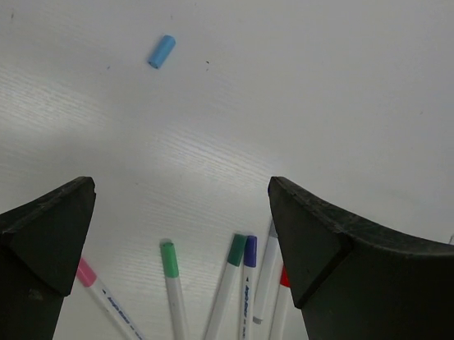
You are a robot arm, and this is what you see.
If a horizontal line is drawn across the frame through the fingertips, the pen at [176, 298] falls below it.
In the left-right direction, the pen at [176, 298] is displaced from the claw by 1 centimetre to the left.
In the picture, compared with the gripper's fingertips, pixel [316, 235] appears lower.
